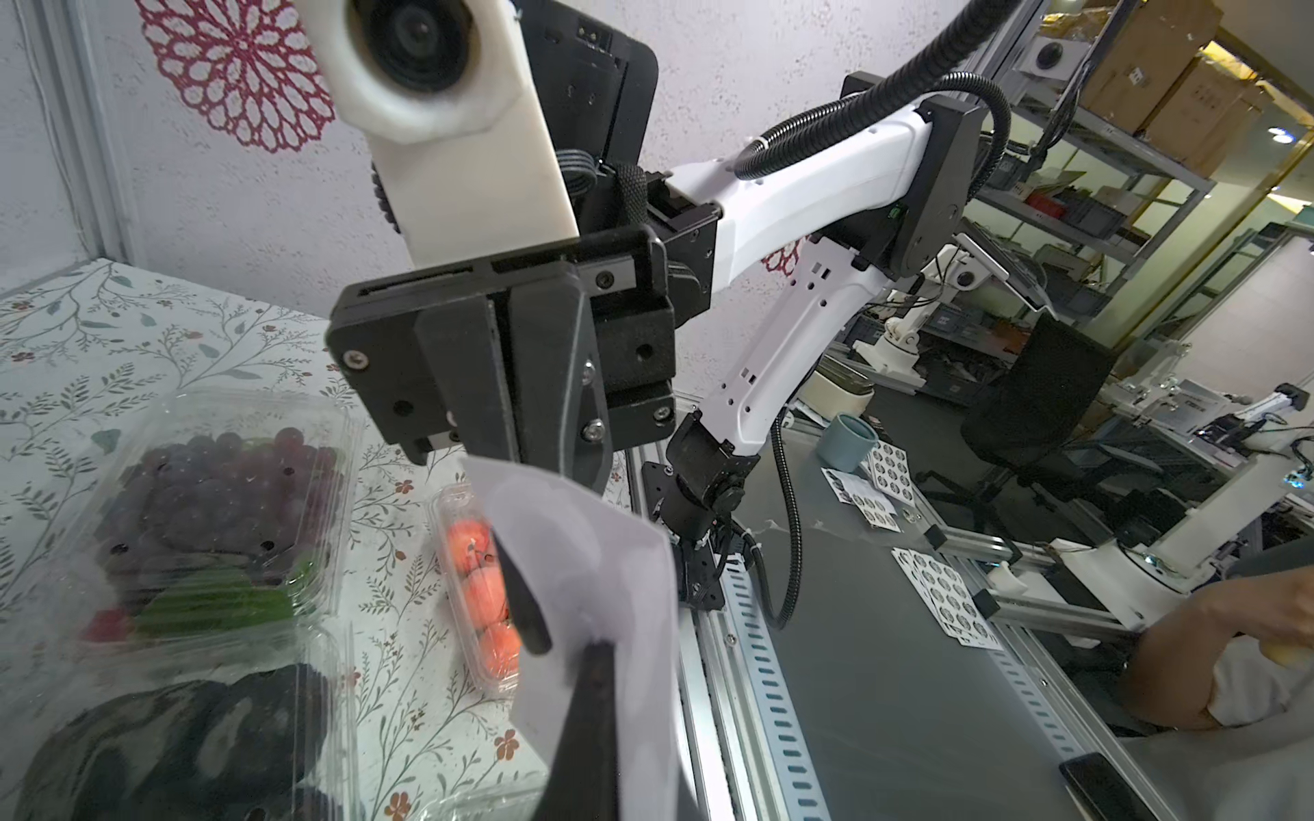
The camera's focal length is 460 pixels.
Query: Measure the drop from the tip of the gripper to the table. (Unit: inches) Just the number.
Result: 11.5
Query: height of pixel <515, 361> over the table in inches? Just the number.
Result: 12.7
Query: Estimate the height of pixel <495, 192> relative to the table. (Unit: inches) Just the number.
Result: 13.7
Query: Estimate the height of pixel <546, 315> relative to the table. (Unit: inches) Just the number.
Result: 13.0
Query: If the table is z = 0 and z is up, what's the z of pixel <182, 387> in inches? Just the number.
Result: 0.0
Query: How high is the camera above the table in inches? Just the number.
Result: 15.0
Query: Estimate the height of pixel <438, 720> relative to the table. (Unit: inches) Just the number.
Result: 0.0
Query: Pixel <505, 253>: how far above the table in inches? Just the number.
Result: 13.1
